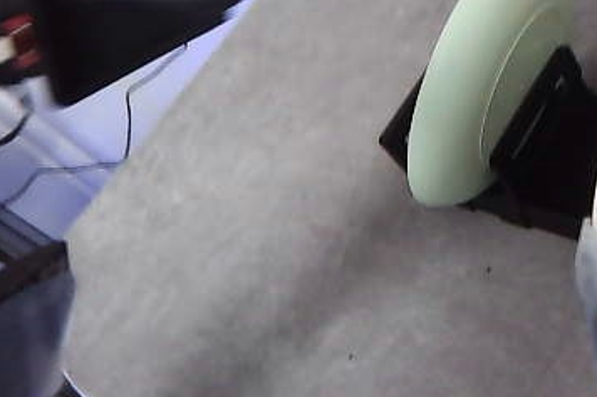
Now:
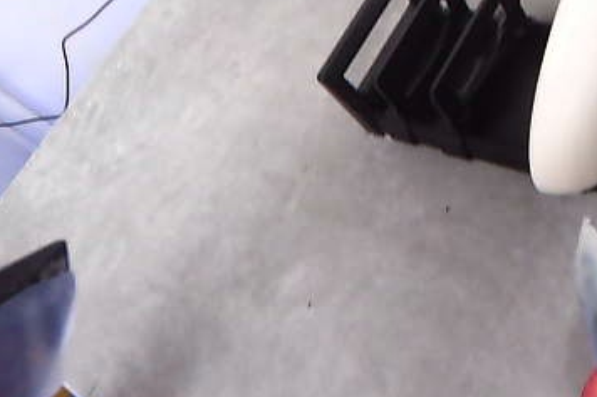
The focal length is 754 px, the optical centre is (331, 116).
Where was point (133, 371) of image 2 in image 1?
out of view
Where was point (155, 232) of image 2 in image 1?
[205, 279]
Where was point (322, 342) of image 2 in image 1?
[362, 394]
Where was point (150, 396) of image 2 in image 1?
on the gripper
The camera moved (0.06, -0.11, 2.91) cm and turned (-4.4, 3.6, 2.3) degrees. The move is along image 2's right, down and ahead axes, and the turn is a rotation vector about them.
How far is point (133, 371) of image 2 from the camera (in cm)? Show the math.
Same point in image 1: out of view, so can't triangulate
Depth by eye ≈ 60.3 cm
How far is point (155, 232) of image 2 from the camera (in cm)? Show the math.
Same point in image 1: (205, 279)
Lens distortion: small
With the camera's turn undone = (205, 279) rotated by (4.4, -3.6, -2.3) degrees = (163, 227)
Shift in x = 163 - 155 = 8 px, too small to triangulate
Depth by eye ≈ 68.3 cm
